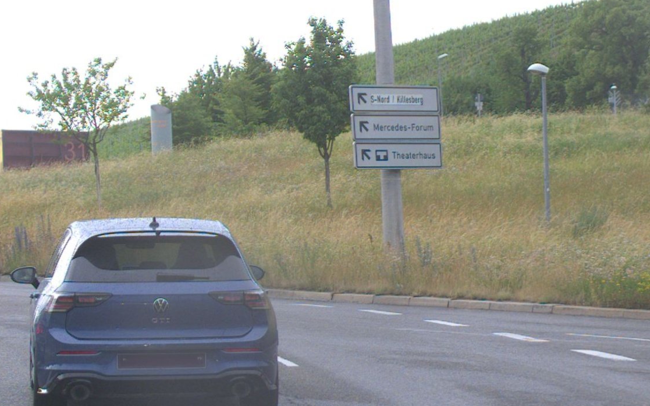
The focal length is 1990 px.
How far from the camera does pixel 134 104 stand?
64325mm

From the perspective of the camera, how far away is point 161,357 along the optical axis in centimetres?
1311

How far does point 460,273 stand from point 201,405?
21.5 m

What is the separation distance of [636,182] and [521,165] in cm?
896

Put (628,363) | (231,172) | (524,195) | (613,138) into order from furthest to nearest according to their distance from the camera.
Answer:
(231,172), (613,138), (524,195), (628,363)

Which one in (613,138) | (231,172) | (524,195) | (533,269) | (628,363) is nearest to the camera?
(628,363)

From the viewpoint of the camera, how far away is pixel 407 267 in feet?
114

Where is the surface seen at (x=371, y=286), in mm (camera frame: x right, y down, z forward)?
(792, 1416, 34067)

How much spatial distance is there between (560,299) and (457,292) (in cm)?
259

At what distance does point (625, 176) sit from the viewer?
5424 centimetres

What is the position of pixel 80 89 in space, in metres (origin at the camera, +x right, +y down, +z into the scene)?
(-7.94, -3.65, 64.68)

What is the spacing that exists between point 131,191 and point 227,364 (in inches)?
2161

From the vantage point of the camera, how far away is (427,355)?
2038cm

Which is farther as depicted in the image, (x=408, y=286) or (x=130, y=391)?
(x=408, y=286)

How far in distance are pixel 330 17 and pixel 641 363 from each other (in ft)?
120

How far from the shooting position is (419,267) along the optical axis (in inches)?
1309

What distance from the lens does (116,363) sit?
13.0 metres

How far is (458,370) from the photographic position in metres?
18.8

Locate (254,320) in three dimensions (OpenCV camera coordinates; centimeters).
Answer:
(-47, 78, 1323)

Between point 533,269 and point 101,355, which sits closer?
point 101,355

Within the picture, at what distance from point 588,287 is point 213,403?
1731 centimetres

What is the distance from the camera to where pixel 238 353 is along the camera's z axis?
43.2ft
